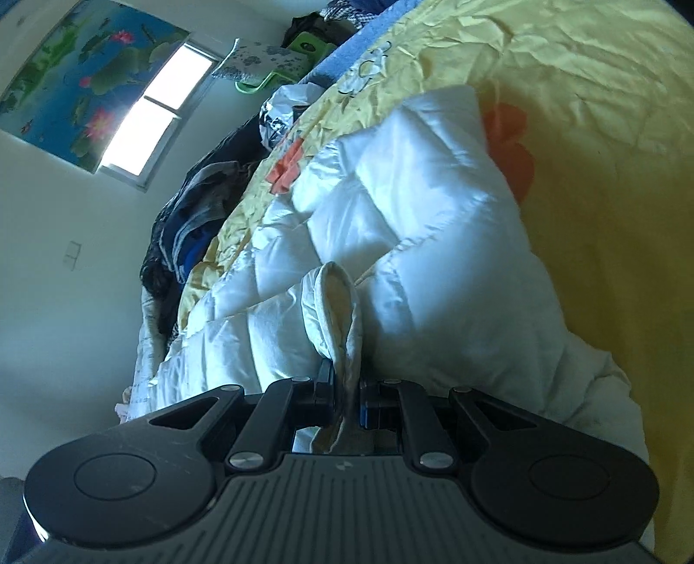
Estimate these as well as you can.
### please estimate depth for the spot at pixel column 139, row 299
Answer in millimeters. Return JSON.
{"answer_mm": 1765}

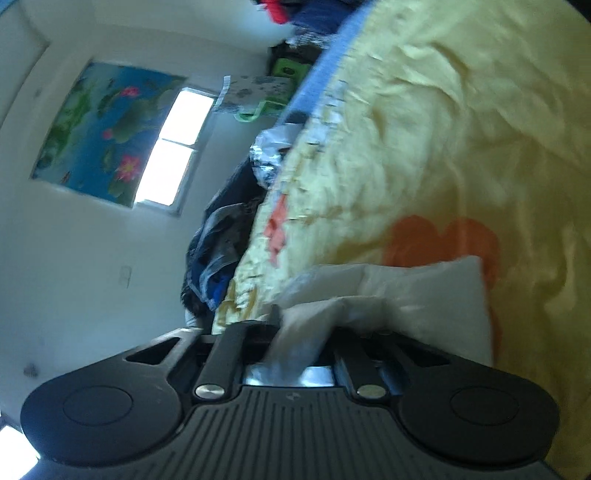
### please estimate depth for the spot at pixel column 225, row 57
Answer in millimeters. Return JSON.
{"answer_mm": 2076}

